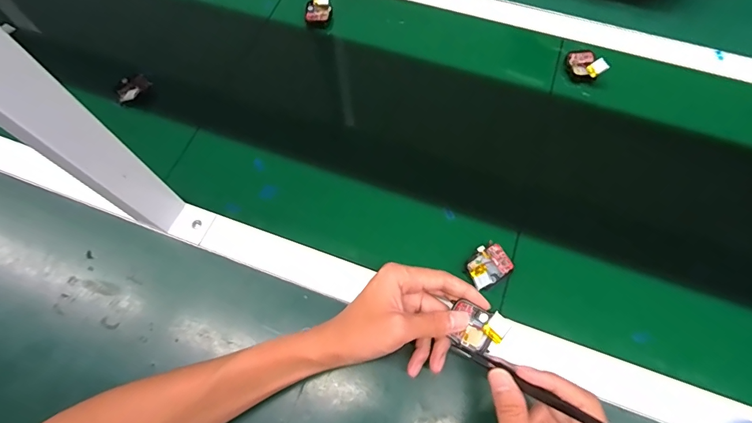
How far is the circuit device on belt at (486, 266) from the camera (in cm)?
42.0
